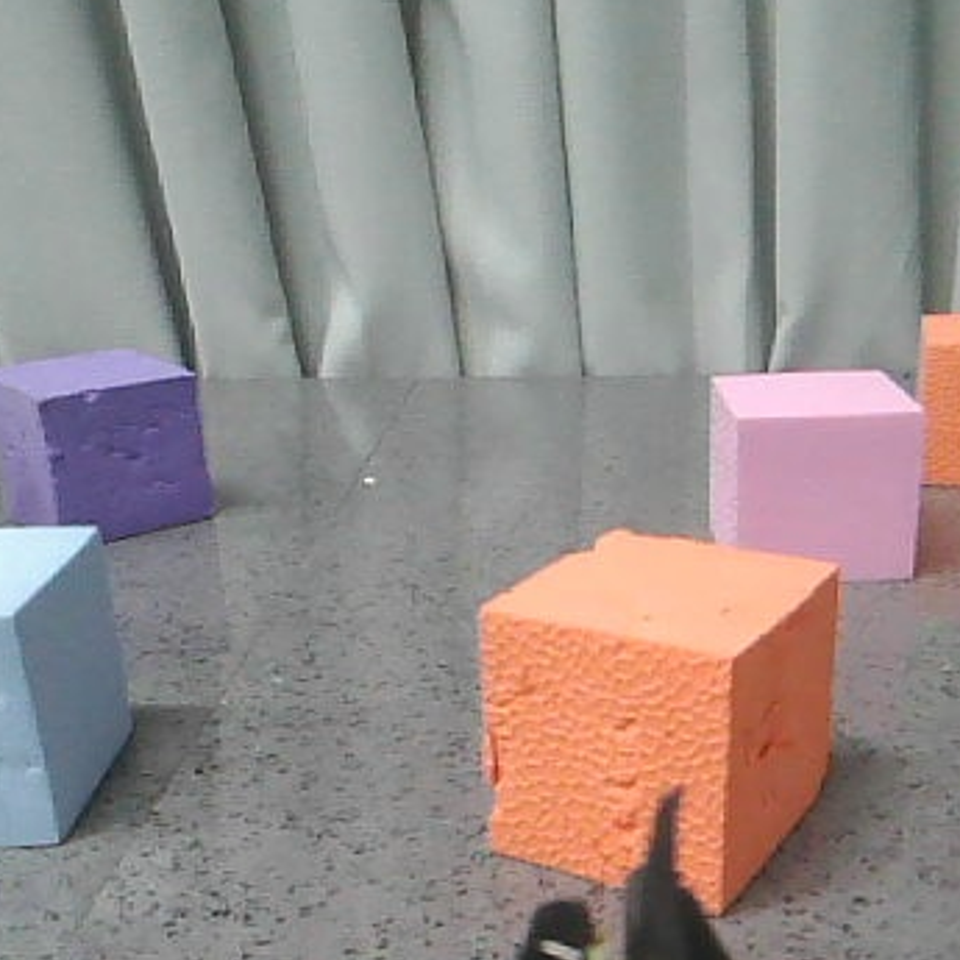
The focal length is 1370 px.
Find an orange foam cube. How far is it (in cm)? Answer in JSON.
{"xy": [655, 663], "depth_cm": 27.4}
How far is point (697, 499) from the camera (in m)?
0.556
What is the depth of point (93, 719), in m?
0.343
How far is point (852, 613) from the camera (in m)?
0.440
